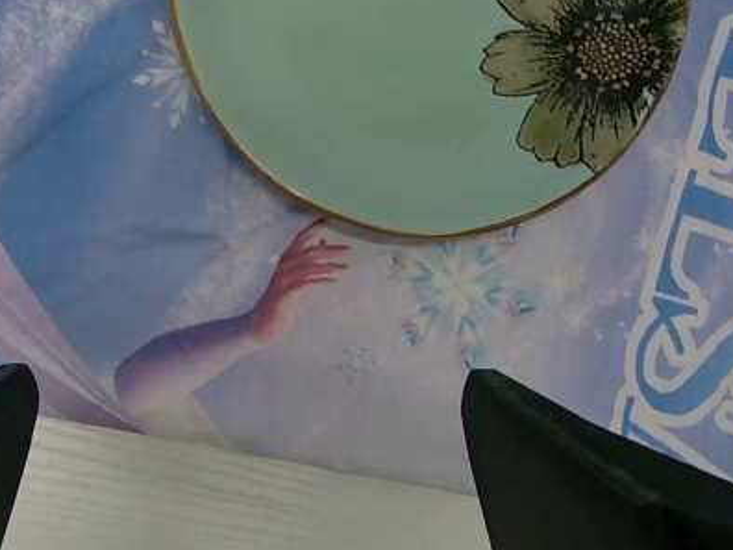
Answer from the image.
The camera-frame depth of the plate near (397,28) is 28.4 cm.
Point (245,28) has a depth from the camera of 27.1 cm.
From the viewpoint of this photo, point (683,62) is 31.2 cm away.
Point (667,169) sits 31.4 cm from the camera.
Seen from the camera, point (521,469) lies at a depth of 11.8 cm.
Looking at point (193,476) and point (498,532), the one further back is point (193,476).
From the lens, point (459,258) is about 29.5 cm away.
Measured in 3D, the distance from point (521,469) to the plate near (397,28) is 20.9 cm.
